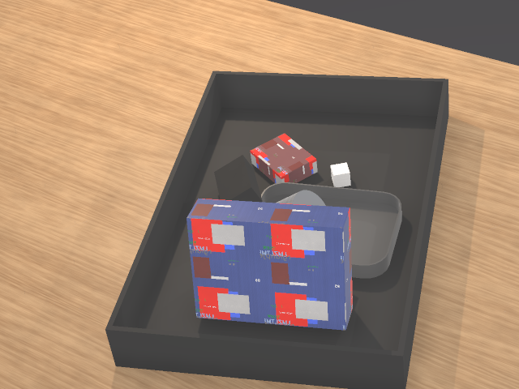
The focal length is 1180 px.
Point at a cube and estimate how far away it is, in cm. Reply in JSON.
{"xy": [340, 175], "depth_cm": 184.2}
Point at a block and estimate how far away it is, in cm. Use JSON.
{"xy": [238, 181], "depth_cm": 181.6}
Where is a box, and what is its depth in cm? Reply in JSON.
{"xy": [272, 262], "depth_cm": 158.6}
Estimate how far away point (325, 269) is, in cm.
157.1
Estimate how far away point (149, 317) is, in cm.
168.8
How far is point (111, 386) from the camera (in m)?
1.602
